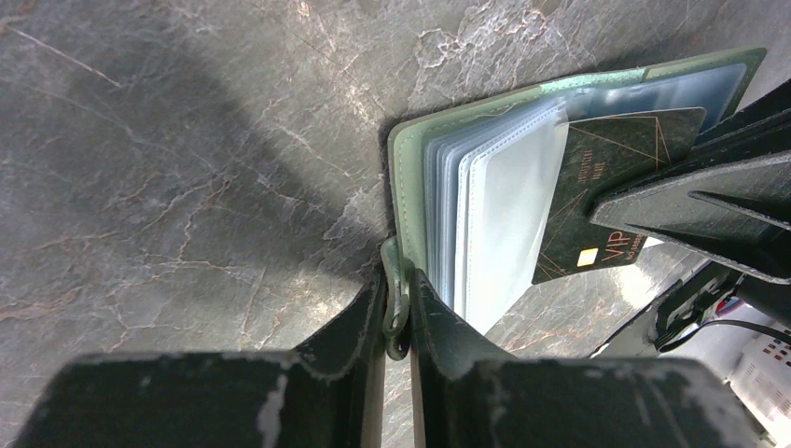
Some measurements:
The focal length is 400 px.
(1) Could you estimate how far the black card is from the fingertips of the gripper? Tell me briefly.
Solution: Around 9.7 cm to the black card.
